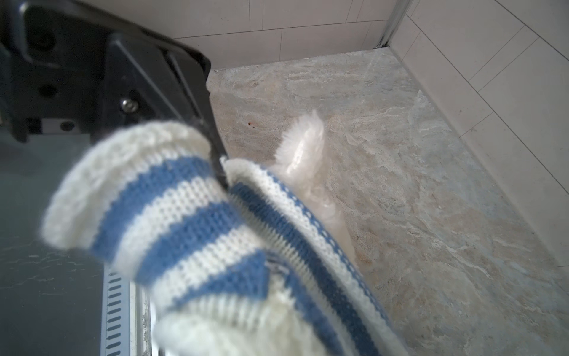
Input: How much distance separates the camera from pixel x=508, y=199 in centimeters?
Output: It's about 47.0 cm away.
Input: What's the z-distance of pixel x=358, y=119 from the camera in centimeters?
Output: Depth: 52.9 cm.
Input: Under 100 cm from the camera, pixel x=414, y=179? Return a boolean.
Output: true
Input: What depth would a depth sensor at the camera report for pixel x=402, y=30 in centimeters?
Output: Maybe 64.3 cm.
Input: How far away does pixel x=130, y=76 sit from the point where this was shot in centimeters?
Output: Looks like 8.9 cm.
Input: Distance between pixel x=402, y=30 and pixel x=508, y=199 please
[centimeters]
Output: 54.6 cm or so.
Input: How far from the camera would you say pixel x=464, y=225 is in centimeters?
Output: It's roughly 43.2 cm from the lens.
